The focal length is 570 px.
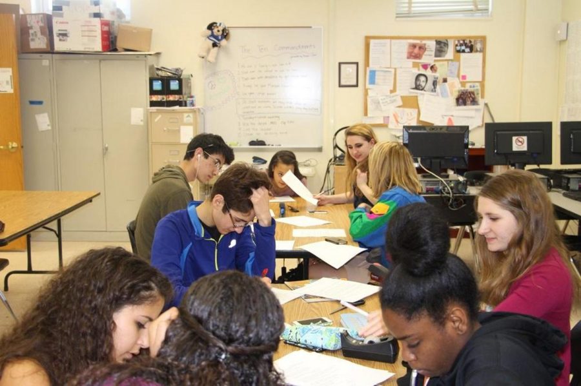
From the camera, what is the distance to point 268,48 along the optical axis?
611cm

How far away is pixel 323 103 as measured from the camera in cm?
623

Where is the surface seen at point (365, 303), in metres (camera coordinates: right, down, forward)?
(0.28, 0.42, 2.13)

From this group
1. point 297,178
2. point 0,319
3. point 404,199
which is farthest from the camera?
point 297,178

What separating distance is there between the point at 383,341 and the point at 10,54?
205 inches

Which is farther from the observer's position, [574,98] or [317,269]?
[574,98]

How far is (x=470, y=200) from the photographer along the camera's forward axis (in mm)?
4266

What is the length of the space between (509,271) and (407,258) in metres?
0.76

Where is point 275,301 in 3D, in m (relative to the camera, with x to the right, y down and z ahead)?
(-0.02, 0.17, 0.88)

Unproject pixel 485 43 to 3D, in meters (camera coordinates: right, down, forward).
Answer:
(2.09, -1.61, 6.09)

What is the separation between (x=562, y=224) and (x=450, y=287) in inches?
209

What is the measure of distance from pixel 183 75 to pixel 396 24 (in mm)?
2348

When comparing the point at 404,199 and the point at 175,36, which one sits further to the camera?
the point at 175,36

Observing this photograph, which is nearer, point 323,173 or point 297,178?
point 297,178

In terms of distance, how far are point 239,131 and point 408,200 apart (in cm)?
354

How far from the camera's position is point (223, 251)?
7.84ft

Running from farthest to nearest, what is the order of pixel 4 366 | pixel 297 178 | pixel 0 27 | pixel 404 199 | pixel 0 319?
pixel 0 27 > pixel 297 178 > pixel 0 319 > pixel 404 199 > pixel 4 366

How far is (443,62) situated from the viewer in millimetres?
6094

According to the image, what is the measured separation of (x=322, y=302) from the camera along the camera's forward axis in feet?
7.07

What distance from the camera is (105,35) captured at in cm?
584

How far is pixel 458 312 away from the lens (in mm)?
1228

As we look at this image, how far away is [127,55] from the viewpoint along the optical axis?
584cm

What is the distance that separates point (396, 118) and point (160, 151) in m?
2.53
